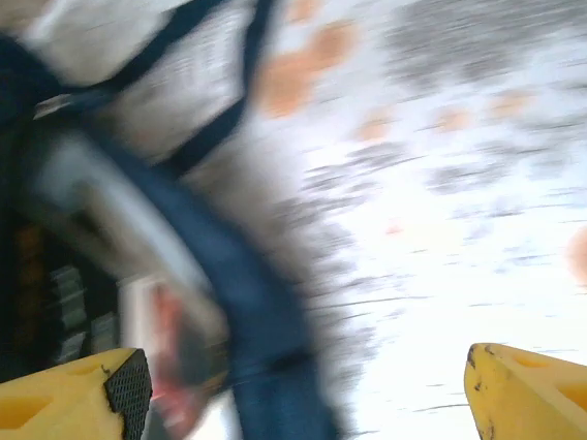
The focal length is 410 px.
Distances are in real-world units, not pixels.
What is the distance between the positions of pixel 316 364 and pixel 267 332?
57mm

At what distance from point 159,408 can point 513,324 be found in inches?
9.21

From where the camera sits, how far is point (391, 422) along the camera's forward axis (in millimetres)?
235

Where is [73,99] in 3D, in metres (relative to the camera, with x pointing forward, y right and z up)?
(0.340, -0.186, 0.102)

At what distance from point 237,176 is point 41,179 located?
0.151 meters

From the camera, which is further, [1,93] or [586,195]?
[1,93]

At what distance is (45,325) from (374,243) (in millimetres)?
247

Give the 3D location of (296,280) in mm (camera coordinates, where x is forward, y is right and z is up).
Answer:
(273, 2, -41)

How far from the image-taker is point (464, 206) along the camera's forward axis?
0.217 meters

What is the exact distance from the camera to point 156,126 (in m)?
0.354

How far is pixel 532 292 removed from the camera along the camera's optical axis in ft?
0.650

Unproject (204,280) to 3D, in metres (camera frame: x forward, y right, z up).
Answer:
(0.239, -0.053, -0.036)

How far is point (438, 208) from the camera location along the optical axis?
22.4cm

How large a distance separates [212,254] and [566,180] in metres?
0.189

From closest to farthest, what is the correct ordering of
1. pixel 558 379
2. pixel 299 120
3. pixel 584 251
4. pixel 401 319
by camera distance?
pixel 558 379 → pixel 584 251 → pixel 401 319 → pixel 299 120

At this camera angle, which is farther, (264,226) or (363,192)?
(264,226)

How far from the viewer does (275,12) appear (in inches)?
11.40

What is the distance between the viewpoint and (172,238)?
24.7 cm

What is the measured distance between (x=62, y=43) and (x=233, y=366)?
16.69 inches

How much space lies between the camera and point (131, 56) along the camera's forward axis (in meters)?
0.379

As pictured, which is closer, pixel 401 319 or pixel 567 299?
pixel 567 299

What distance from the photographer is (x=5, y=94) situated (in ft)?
1.034

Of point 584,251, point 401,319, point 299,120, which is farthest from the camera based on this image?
point 299,120
